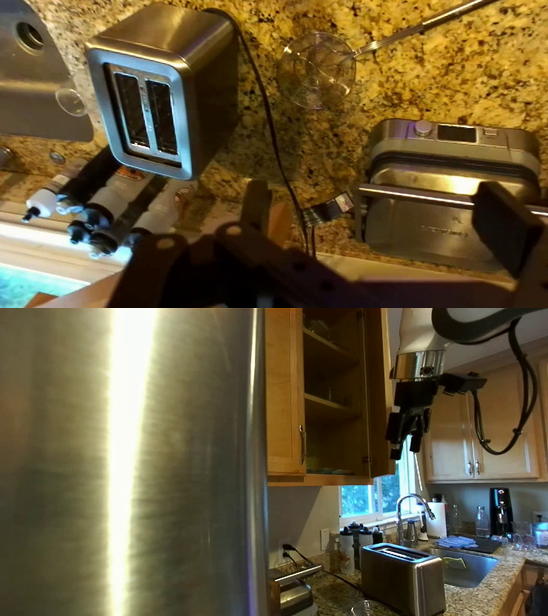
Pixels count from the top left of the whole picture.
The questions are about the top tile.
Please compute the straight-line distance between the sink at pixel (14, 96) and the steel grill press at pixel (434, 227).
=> 124 cm
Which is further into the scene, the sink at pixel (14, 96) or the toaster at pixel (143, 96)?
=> The sink is the more distant one.
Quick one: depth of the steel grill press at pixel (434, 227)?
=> Roughly 70 cm from the viewpoint.
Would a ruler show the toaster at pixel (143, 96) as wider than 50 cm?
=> no
